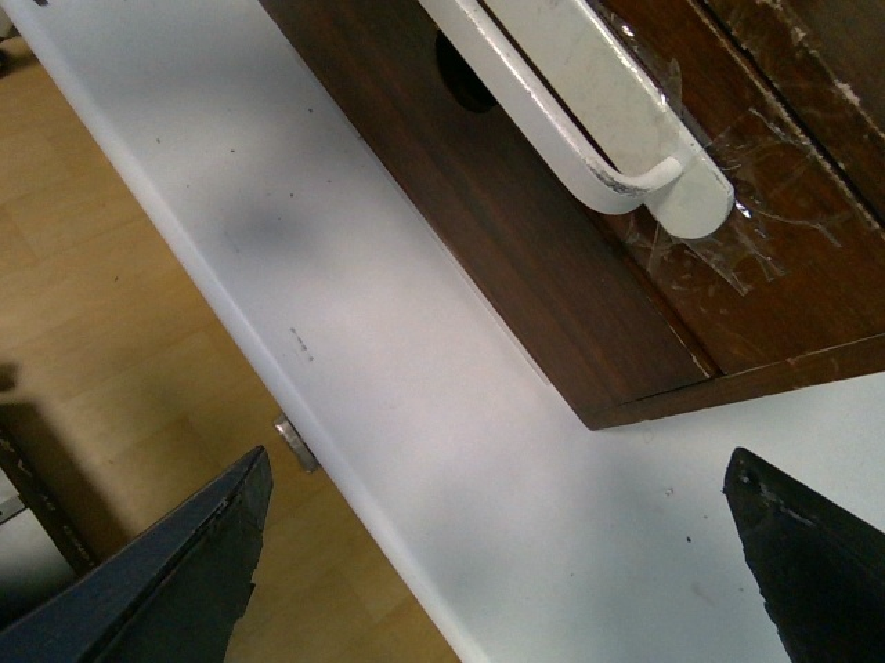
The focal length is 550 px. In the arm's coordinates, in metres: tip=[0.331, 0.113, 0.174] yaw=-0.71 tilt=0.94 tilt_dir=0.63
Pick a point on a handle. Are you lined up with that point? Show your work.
Handle: pixel (618, 104)
Going straight down, the gripper lands at: (336, 519)
Error right in the image: about 0.056 m
Error up in the image: about 0.121 m
Image right, in the arm's axes = (cos(yaw), sin(yaw)) = (cos(-0.71), sin(-0.71)) = (0.758, -0.652)
Image up, in the arm's axes = (-sin(yaw), cos(yaw)) = (0.652, 0.758)
Move = error right * image right + error up * image up = 0.056 * (0.758, -0.652) + 0.121 * (0.652, 0.758) = (0.121, 0.055) m
Target = tip + move = (0.331, 0.113) + (0.121, 0.055) = (0.452, 0.168) m
Distance to move = sqrt(0.121^2 + 0.055^2) = 0.133 m
Lined up (within 0.02 m)? 0.133 >= 0.02, so no
